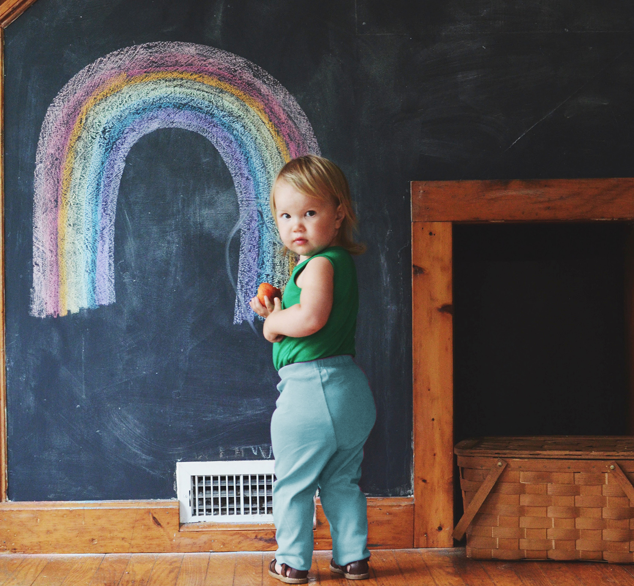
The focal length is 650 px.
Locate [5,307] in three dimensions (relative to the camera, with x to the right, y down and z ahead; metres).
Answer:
(-1.08, 0.05, 2.26)

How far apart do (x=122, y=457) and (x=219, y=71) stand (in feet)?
4.52

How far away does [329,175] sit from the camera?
1863 millimetres

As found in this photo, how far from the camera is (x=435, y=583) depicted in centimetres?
196

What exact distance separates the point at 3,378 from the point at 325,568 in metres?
1.27

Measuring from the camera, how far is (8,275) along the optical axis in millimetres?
2252

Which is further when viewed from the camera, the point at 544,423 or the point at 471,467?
the point at 544,423

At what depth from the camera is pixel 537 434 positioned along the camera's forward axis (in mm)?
2629

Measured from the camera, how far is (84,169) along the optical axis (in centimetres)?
226

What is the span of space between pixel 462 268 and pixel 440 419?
2.23 feet

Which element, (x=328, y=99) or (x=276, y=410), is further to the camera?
(x=328, y=99)

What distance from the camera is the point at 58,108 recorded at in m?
2.26

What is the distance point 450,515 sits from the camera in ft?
7.37

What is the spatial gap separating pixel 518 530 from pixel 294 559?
75 centimetres

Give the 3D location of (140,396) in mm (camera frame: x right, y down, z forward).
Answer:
(-613, 360, 2264)

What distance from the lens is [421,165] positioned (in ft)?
7.45

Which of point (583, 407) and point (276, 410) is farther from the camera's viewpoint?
point (583, 407)

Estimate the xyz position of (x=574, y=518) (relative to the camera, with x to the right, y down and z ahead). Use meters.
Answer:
(0.83, 0.72, 2.09)

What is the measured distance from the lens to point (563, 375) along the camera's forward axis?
2.63 m

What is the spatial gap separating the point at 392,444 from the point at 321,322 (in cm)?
70

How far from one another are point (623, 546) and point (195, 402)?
1.48 m
